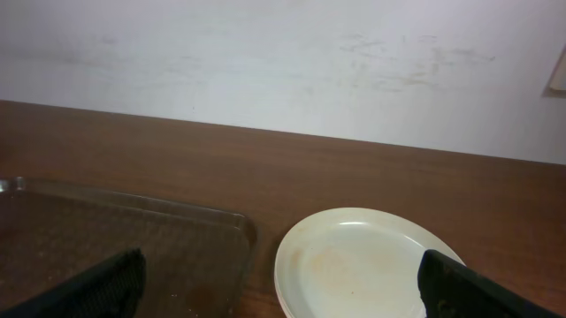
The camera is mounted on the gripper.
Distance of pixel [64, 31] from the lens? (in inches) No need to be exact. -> 26 in
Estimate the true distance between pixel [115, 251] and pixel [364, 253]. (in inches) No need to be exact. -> 11 in
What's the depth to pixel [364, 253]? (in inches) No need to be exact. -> 13 in
